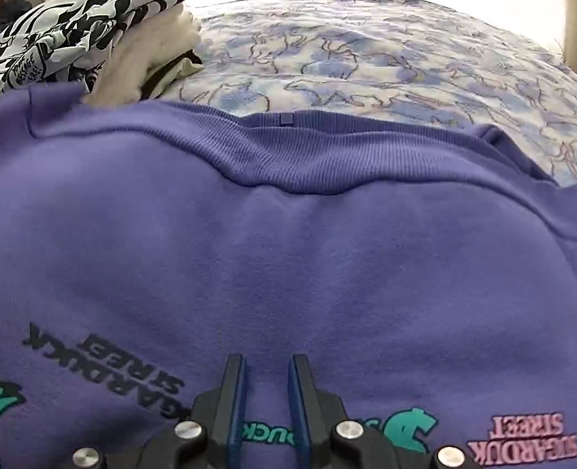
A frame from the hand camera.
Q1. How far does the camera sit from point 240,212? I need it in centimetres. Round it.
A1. Point 240,212 sits about 16 cm away.

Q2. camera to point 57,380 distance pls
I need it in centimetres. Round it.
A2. Looks like 9 cm.

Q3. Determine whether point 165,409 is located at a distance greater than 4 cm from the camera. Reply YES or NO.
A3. YES

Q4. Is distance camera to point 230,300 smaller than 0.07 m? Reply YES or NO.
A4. NO

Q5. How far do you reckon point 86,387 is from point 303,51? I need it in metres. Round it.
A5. 0.46 m

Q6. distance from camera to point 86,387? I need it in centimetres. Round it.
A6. 9 cm.

